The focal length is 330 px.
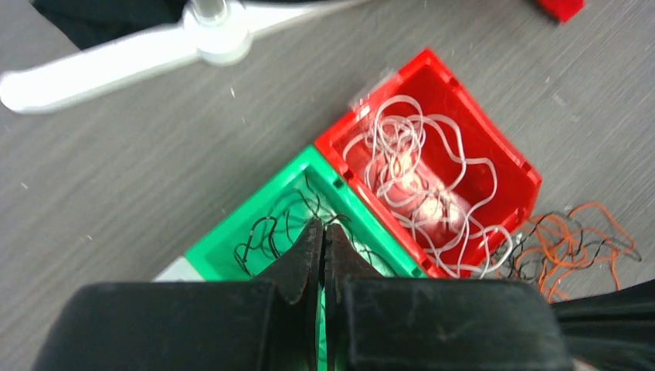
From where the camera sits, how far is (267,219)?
29.7 cm

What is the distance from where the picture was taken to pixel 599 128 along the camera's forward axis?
35.6 cm

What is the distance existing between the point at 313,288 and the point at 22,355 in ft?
1.167

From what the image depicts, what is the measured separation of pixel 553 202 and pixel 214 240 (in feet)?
1.105

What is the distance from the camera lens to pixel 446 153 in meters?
0.299

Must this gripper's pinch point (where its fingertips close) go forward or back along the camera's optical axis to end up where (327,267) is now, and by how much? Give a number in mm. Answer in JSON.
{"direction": "back", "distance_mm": 57}

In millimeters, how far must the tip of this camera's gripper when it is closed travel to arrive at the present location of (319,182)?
117

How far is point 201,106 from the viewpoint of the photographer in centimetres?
31.3

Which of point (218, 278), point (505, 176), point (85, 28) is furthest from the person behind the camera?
point (85, 28)

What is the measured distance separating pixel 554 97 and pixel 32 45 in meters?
0.513

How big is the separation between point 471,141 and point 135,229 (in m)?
0.307

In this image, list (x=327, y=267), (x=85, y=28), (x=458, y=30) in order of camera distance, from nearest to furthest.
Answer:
1. (x=327, y=267)
2. (x=85, y=28)
3. (x=458, y=30)

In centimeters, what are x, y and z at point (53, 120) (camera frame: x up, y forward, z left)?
(6.1, 29.9, 24.8)

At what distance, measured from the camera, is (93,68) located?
0.936 feet

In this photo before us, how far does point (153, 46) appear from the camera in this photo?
29.1cm

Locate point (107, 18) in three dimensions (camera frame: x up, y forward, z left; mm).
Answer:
(148, 289, 192)

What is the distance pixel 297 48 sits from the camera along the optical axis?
32.5 centimetres

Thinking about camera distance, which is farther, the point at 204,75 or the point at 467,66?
the point at 467,66

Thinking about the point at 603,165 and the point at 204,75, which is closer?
the point at 204,75

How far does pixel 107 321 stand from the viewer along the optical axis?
32 mm

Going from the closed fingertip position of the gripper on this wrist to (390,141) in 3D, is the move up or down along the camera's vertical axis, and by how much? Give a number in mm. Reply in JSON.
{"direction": "up", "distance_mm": 60}

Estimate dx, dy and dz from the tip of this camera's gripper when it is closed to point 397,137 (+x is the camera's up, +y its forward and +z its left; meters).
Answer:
(0.063, 0.153, -0.066)

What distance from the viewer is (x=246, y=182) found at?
1.034ft

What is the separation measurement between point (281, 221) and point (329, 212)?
46 millimetres

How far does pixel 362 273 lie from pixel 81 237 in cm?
31.4

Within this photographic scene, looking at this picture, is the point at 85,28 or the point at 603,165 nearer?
the point at 85,28

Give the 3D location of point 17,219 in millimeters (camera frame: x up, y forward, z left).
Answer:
(-29, 293, 275)
